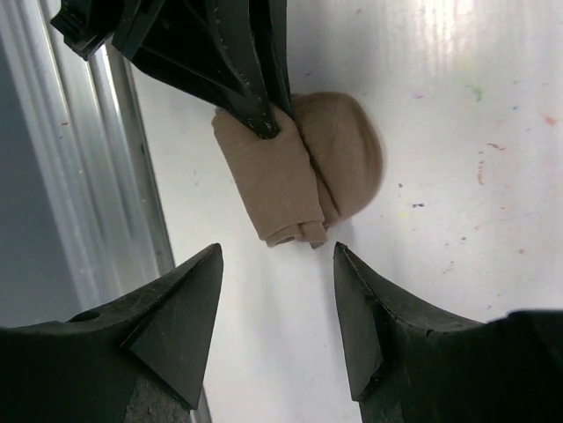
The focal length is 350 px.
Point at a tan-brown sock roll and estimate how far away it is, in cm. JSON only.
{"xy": [273, 172], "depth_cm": 18.9}
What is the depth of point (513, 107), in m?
0.183
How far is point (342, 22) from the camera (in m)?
0.196
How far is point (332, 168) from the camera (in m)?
0.198
